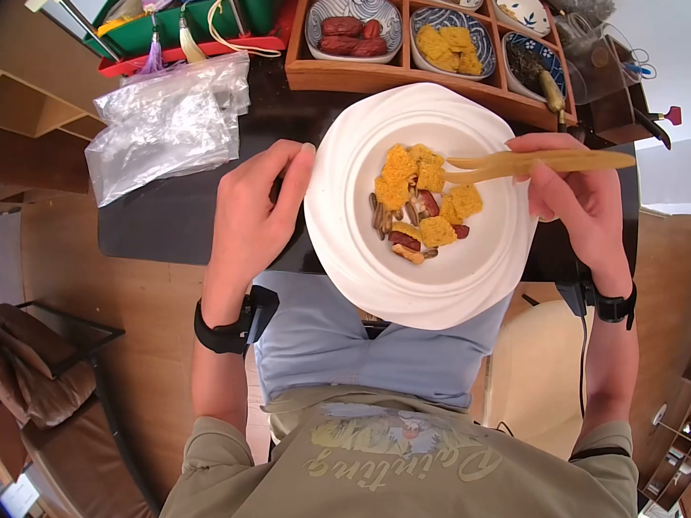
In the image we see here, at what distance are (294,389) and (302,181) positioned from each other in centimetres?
35.6

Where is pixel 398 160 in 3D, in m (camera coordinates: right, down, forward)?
(0.047, -0.088, 0.249)

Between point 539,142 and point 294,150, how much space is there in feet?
0.61

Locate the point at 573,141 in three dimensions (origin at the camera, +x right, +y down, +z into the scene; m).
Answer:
(0.164, -0.086, 0.151)

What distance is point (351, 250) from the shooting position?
23.6 centimetres

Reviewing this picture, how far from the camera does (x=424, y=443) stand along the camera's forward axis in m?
0.26

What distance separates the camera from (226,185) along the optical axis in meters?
0.21

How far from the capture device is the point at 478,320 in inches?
16.95

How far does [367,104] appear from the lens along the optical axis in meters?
0.23

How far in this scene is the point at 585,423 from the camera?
0.24 meters

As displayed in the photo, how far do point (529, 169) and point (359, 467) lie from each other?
12.29 inches

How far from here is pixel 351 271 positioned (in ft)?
0.78

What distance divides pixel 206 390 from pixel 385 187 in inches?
11.81

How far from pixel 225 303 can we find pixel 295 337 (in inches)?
9.74

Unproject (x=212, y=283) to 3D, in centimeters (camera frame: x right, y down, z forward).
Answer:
(-11.9, 2.2, 24.2)

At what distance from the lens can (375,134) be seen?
9.01 inches

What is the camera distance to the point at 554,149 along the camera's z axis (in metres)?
0.16

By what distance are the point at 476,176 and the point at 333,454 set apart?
0.30 m
